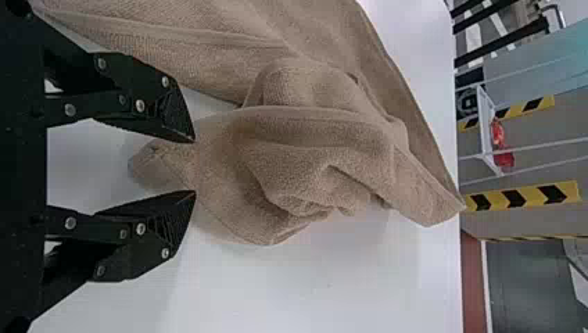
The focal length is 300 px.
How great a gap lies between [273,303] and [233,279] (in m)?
0.042

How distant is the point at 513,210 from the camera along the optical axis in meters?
2.015

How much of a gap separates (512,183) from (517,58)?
0.984 m

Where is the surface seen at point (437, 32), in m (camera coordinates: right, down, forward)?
(0.313, -0.299, 0.674)

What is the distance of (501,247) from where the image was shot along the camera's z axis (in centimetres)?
303.0

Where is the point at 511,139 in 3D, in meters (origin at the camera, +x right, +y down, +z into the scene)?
(1.422, -0.173, 1.998)

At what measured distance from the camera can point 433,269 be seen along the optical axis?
0.421 metres

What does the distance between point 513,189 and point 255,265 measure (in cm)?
212.3

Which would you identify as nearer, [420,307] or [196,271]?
[196,271]

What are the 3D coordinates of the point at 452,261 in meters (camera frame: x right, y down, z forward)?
(0.240, 0.150, 0.466)

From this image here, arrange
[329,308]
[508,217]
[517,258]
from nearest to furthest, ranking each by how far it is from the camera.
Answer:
[329,308] → [508,217] → [517,258]

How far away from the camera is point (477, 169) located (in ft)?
6.653

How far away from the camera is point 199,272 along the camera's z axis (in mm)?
210

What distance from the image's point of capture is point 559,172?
5.590 ft

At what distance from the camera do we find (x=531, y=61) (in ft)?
6.866

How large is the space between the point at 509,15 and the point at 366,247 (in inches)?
320.08

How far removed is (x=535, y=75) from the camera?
199.3 centimetres

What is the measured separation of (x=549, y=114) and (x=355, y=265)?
7.347 ft

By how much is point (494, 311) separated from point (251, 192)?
313.2cm

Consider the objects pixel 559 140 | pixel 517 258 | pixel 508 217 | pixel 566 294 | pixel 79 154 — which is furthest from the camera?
pixel 566 294

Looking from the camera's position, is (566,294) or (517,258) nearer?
(517,258)

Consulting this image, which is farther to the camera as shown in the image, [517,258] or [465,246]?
[517,258]

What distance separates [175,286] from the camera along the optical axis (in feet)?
0.650
